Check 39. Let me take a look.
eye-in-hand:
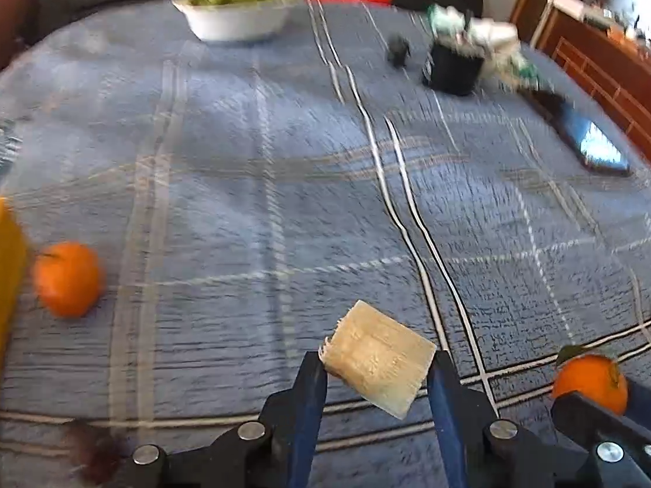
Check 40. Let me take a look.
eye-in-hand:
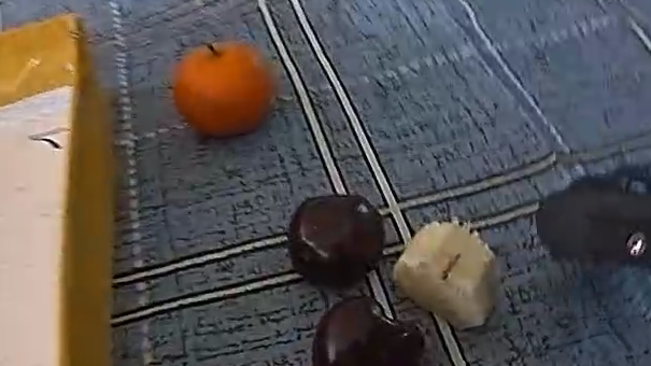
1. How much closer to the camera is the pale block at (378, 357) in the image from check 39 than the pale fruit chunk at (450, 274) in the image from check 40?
2 in.
